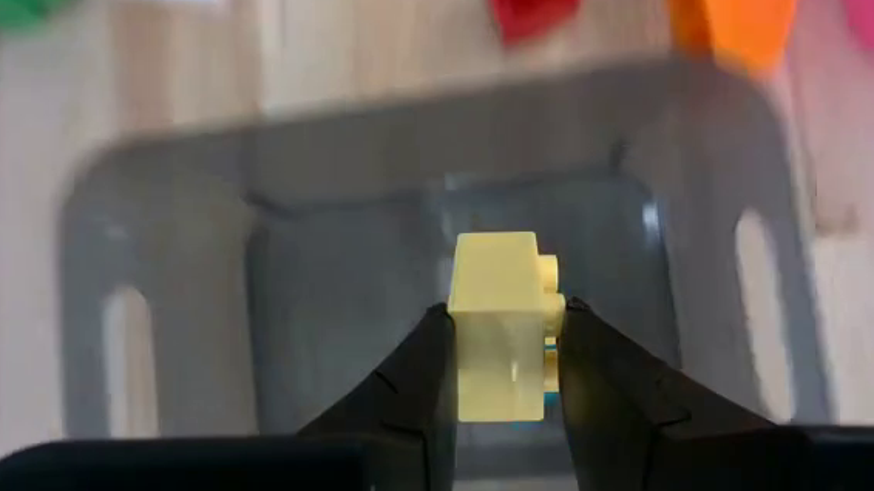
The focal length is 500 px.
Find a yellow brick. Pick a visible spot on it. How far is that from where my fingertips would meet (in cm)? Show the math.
Where the fingertips would meet: at (515, 330), depth ≈ 10.9 cm
Yellow brick: at (497, 328), depth ≈ 10.1 cm
Forward = object depth − fingertip depth = 10.1 − 10.9 = -0.8 cm
Right of the fingertips ≈ -0.4 cm
Down from the fingertips ≈ -0.2 cm
Total distance = √(forward² + right² + down²) = √((-0.8)² + (-0.4)² + (-0.2)²) = 0.9 cm
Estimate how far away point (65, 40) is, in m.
0.238
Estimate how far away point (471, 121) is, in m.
0.212
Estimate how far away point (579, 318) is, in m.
0.099
